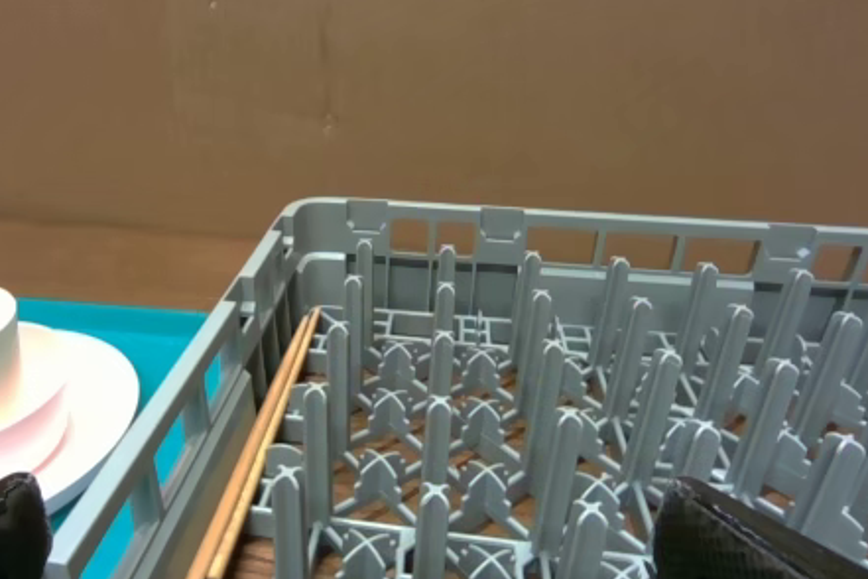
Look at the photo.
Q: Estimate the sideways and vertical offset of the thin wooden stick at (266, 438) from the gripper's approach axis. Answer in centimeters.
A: Left by 4.5 cm; down by 14.9 cm
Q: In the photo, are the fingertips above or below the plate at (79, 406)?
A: Below
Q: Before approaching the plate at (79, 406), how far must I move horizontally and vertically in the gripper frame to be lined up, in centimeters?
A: Left by 16.2 cm; down by 15.7 cm
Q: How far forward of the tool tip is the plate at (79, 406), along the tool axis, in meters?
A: 0.239 m
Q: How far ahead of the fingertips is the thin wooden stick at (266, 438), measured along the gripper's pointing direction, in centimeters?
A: 20.2 cm
